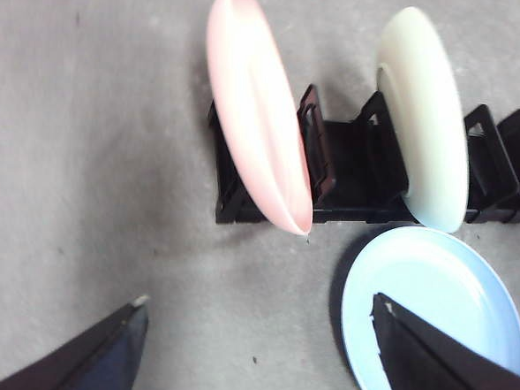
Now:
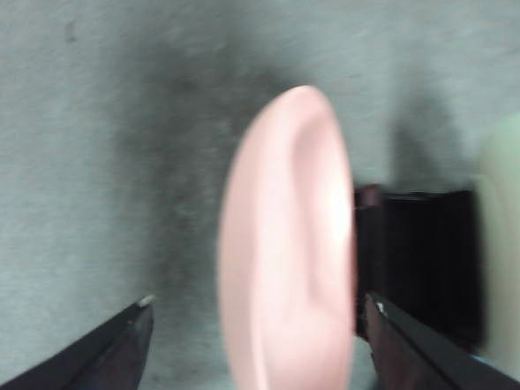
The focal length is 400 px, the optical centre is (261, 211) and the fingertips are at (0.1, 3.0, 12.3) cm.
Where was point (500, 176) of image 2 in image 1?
[393, 58]
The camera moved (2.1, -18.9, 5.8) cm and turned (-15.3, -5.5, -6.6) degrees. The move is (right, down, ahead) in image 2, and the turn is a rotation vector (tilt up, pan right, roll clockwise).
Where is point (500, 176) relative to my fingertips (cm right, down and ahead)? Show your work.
Same point in image 1: (393, 58)
Lens distortion: small
Without the rotation = (393, 58) rotated by (15.3, 5.5, 6.6) degrees = (489, -69)
Disparity in y = -69 - 176 = -245 px
Pixels from centre = -69 - 211 = -280 px
Depth = (focal length × move down - pixels from centre × move ahead) / disparity = (400 × (-18.9) - (-280) × 5.8) / (-245) = (-7560 - (-1624)) / (-245) = -5936 / (-245) = 24.2 cm
Right of the camera ≈ 14.3 cm
Down from the camera ≈ -2.1 cm
From the fingertips = (right, down, depth) - fingertips = (14.3, -2.1, 24.2) - (0.1, 3.0, 12.3) = (14.2, -5.1, 11.9) cm
Would the fingertips close on that exact spot? no
